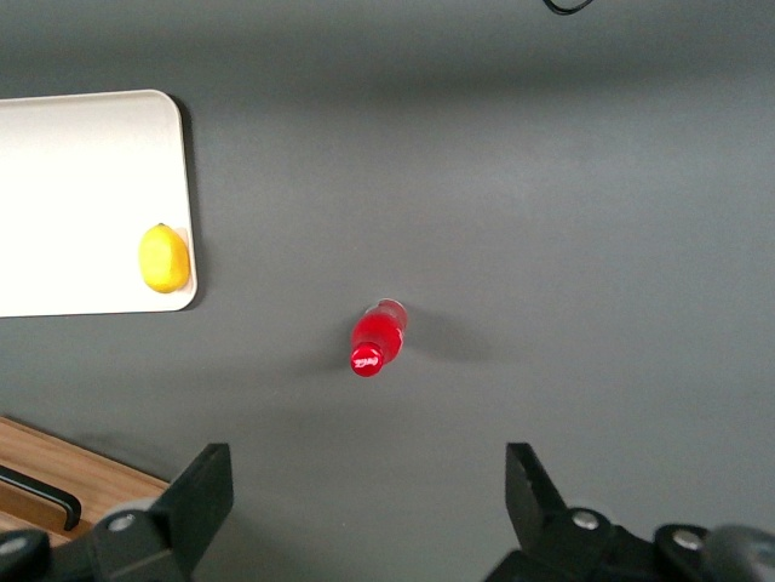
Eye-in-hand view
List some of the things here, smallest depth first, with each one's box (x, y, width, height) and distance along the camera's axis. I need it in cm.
1. red bottle: [350, 299, 58, 78], 42.2 cm
2. yellow lemon: [139, 223, 51, 70], 54.7 cm
3. white tray: [0, 90, 196, 226], 58.1 cm

